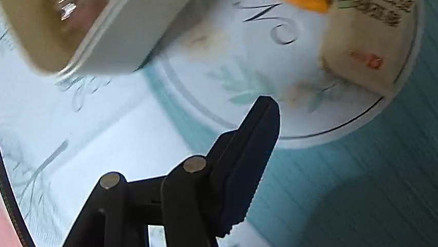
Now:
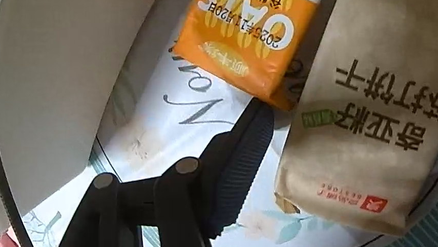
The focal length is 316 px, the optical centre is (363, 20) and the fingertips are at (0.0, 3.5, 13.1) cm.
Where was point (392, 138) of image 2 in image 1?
[383, 18]
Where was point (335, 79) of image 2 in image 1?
out of view
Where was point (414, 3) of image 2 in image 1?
out of view
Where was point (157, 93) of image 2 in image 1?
[228, 2]
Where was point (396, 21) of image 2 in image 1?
out of view
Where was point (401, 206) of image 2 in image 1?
[390, 64]
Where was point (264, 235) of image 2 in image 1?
[298, 105]
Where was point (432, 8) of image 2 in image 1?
out of view
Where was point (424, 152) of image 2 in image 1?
[400, 29]
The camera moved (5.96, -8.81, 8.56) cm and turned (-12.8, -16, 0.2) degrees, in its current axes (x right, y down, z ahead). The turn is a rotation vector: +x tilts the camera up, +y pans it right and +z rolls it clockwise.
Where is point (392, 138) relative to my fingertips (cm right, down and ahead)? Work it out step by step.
Match in image 1: (383, 18)
Lens distortion: small
Without the rotation = (383, 18) rotated by (12.8, 16, -0.2) degrees = (478, -57)
Disparity in y = -57 − 138 = -195 px
Pixels from centre = -57 − 20 = -77 px
Depth = (focal length × move down − pixels from centre × move ahead) / disparity = (316 × (-8.81) − (-77) × 8.56) / (-195) = (-2783.96 − (-659.12)) / (-195) = -2124.84 / (-195) = 10.9 cm
Right of the camera ≈ 1.1 cm
Down from the camera ≈ 4.3 cm
From the fingertips = (right, down, depth) − fingertips = (1.1, 4.3, 10.9) − (0.0, 3.5, 13.1) = (1.1, 0.8, -2.2) cm
Between the fingers? yes
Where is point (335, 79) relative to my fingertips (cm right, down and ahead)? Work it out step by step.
Match in image 1: out of view, so can't triangulate
Depth ≈ 11.2 cm
Right of the camera = (x − centre x) × depth / focal length = (335 − 363) × 11.2 / 316 = -1.0 cm
Down from the camera = (y − centre y) × depth / focal length = (79 − 20) × 11.2 / 316 = 2.1 cm
From the fingertips = (right, down, depth) − fingertips = (-1.0, 2.1, 11.2) − (0.0, 3.5, 13.1) = (-1.0, -1.4, -1.9) cm
Between the fingers? maybe
